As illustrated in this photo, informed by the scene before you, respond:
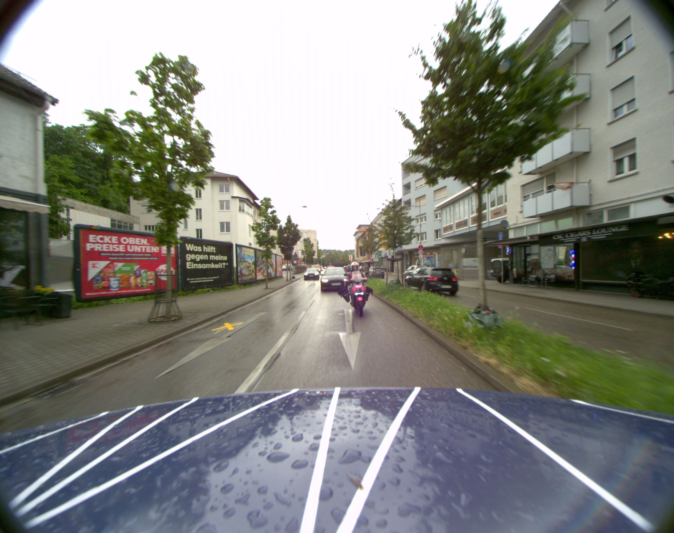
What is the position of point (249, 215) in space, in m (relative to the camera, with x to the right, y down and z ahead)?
(-17.58, -10.68, 46.83)

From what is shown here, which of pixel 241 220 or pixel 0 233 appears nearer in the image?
pixel 0 233

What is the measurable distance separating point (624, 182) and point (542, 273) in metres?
6.15

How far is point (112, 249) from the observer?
950cm

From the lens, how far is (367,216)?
61.0 ft

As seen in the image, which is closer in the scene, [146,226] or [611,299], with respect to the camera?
[611,299]

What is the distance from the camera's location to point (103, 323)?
7120mm

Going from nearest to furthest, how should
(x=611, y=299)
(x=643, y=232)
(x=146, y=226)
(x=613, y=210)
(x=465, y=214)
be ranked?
(x=643, y=232)
(x=611, y=299)
(x=613, y=210)
(x=465, y=214)
(x=146, y=226)

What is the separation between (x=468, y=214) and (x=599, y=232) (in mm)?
14785

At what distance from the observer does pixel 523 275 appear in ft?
56.8

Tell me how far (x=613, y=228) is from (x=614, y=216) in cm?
298

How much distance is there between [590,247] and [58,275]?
23323 mm

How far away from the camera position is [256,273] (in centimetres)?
1967

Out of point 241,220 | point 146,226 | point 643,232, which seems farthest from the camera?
point 146,226

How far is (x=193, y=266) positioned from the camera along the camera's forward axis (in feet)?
42.0

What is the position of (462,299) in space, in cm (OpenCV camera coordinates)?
(599, 145, 1140)

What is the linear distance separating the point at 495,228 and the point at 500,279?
16.8ft

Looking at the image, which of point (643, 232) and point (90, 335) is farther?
point (643, 232)

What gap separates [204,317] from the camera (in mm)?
8113

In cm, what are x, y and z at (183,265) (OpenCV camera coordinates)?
(-803, -21, 1232)

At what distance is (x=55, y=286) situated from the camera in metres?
8.02

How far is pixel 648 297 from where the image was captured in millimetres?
9817

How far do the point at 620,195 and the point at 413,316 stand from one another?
12849 millimetres
